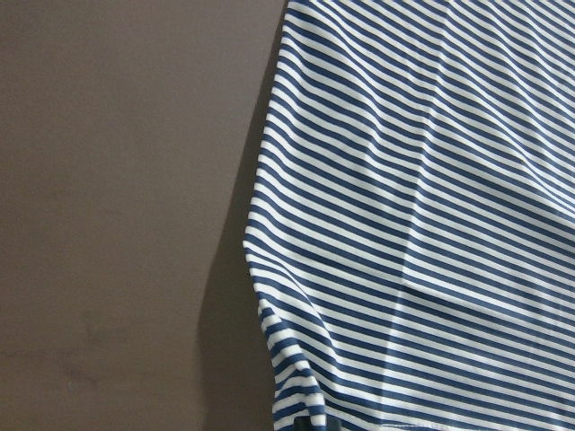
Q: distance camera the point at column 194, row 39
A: Estimated at 185 mm.
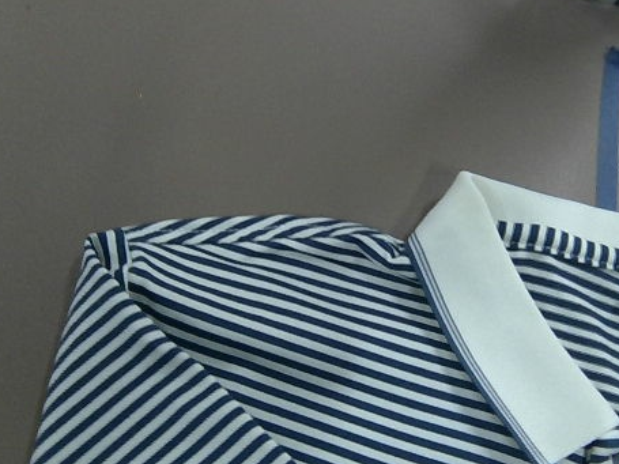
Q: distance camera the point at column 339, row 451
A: Estimated at 210 mm.
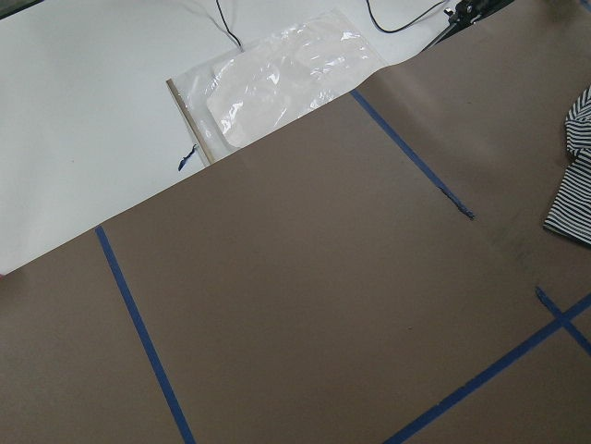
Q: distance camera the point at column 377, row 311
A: Estimated at 484 mm.
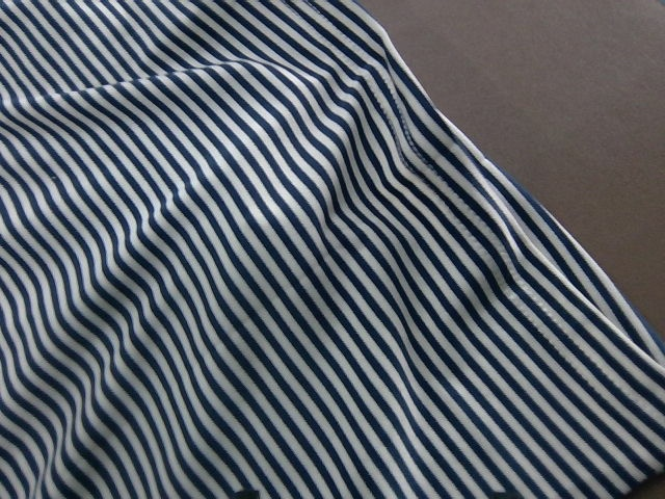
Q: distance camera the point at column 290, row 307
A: Estimated at 180 mm.
